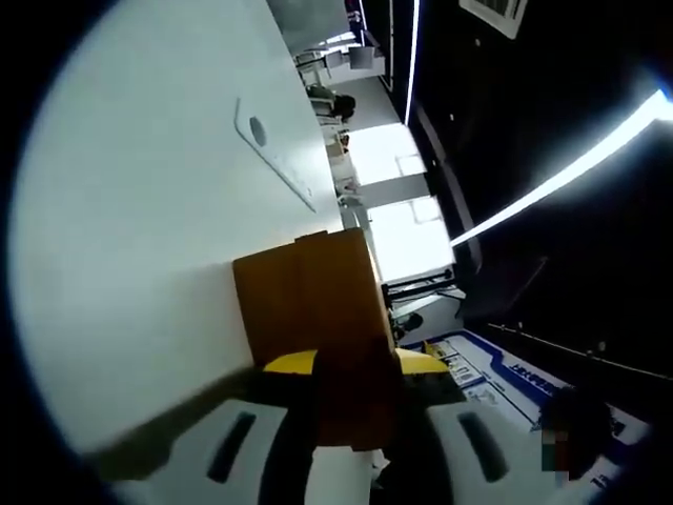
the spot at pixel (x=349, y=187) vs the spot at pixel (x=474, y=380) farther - The spot at pixel (x=349, y=187)
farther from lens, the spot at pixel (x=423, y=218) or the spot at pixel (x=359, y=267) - The spot at pixel (x=423, y=218)
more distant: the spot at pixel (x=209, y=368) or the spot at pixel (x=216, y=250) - The spot at pixel (x=216, y=250)
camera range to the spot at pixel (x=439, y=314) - 4.55 m
